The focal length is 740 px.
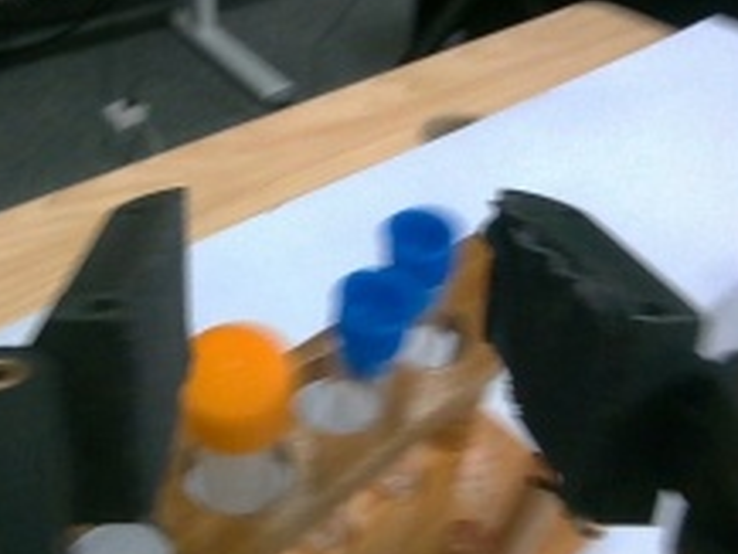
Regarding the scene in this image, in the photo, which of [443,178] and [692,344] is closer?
[692,344]

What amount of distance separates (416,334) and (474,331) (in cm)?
1.5

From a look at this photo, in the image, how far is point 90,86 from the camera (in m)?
1.57

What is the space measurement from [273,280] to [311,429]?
0.16 metres

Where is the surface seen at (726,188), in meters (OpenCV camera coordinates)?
(0.183, -0.047, 0.407)

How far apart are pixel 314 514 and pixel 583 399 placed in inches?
3.46

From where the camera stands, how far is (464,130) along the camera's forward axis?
1.390 ft

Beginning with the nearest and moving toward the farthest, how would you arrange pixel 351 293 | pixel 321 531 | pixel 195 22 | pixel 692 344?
pixel 692 344 → pixel 351 293 → pixel 321 531 → pixel 195 22

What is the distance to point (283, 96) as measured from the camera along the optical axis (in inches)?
61.80

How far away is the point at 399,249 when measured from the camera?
0.523 ft

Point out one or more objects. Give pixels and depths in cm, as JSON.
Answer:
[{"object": "orange-capped tube", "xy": [236, 395], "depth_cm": 12.1}]

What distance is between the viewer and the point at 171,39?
177.2 cm

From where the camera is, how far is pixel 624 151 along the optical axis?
16.67 inches

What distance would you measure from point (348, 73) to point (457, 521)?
61.90 inches

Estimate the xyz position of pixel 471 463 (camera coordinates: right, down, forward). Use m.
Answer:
(0.032, 0.059, 0.247)

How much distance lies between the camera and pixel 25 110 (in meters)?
1.49

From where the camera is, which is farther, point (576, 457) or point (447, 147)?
point (447, 147)

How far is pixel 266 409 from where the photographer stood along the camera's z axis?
0.398 feet
